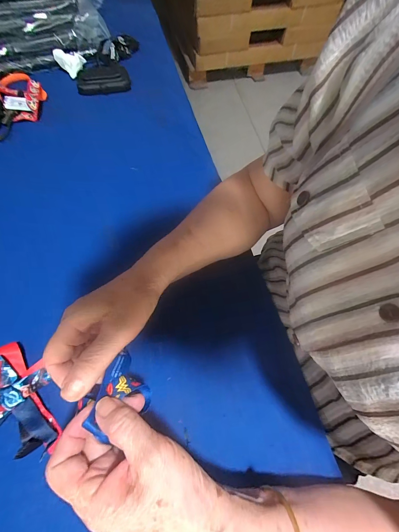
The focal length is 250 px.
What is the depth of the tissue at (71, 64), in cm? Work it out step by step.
Edges: (52, 50), (77, 75)
Physical size ≈ 7.9 cm
Size in pixels = sqrt((77 - 52)^2 + (75 - 50)^2) = 35 px
Distance = focal length * physical size / size in pixels = 250 * 7.9 / 35 = 56.4 cm
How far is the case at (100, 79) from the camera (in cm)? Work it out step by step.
Edges: (76, 84), (129, 76)
Physical size ≈ 11.7 cm
Size in pixels = sqrt((129 - 76)^2 + (84 - 76)^2) = 54 px
Distance = focal length * physical size / size in pixels = 250 * 11.7 / 54 = 54.2 cm
